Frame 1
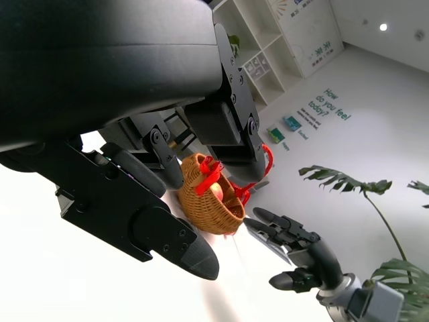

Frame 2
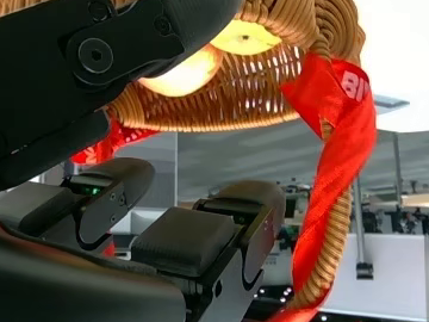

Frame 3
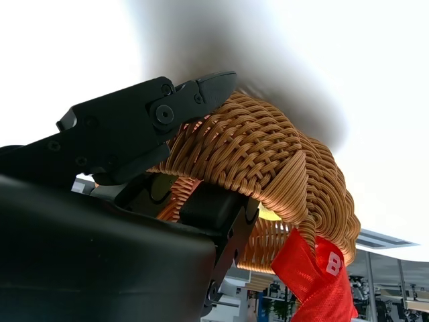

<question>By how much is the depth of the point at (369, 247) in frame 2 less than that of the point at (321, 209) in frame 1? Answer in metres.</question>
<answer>1.32 m</answer>
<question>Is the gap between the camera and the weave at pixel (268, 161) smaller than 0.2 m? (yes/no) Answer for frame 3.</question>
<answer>yes</answer>
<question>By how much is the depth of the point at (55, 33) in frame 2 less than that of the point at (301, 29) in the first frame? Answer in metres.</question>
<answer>3.48 m</answer>
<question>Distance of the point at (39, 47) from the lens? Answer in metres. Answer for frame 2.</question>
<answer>0.08 m</answer>
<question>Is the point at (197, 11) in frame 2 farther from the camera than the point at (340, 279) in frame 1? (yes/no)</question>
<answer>no</answer>
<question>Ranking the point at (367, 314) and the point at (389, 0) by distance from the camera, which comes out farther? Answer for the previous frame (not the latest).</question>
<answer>the point at (367, 314)</answer>
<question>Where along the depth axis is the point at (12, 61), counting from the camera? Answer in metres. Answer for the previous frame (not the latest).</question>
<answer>0.07 m</answer>
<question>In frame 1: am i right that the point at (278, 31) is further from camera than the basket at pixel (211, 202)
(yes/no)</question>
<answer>yes</answer>
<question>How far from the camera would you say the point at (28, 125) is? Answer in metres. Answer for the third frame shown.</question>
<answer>0.29 m</answer>
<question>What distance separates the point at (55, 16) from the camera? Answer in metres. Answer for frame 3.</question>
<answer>0.15 m</answer>
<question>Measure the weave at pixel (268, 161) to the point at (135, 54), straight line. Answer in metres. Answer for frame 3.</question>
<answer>0.11 m</answer>
